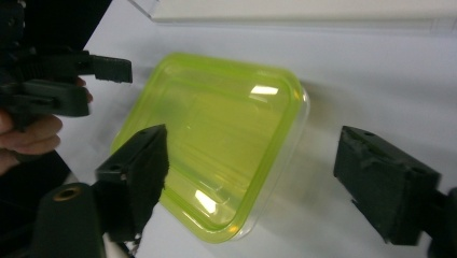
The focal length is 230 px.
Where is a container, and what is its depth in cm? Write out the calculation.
Location: (216, 140)
Edges: (168, 211), (253, 64)
Size in pixels = √((253 - 168)² + (211 - 64)²) = 170 px
Physical size ≈ 15.7 cm
Distance = focal length × physical size / size in pixels = 230 × 15.7 / 170 = 21.2 cm
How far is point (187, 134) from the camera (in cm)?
23.8
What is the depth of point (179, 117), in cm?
25.3
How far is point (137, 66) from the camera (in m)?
0.343
